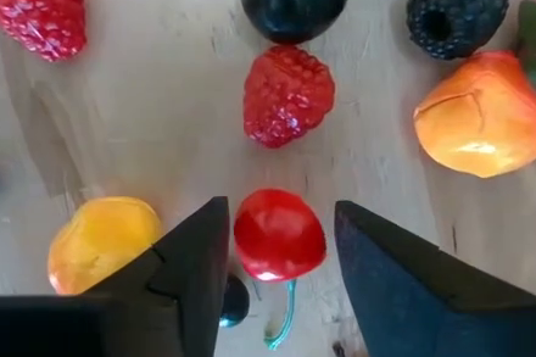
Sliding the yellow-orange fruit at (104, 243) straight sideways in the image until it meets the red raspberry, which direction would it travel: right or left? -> right
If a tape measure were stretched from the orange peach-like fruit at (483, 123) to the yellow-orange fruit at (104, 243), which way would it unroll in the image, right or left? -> left
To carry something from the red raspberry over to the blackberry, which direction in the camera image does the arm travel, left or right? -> right
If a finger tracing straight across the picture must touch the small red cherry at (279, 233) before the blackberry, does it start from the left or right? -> left
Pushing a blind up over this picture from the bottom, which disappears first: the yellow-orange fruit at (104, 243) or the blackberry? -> the yellow-orange fruit
